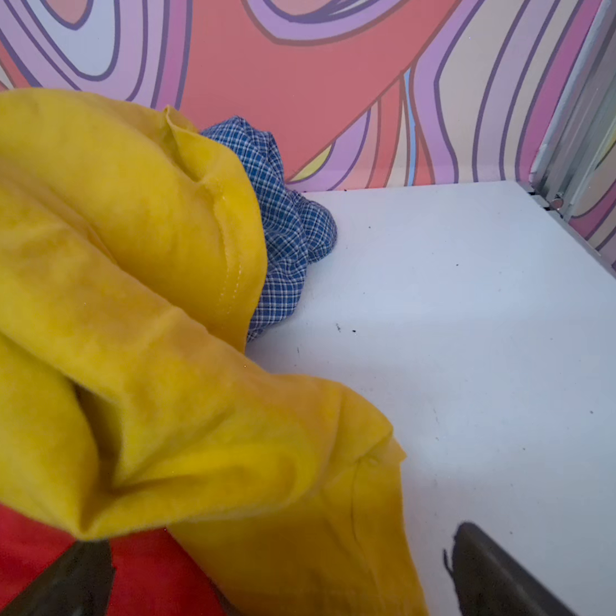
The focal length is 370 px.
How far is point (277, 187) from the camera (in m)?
0.249
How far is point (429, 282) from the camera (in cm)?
27.3
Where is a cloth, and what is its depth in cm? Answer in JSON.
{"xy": [298, 223], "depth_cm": 24.5}
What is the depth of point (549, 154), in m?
0.382
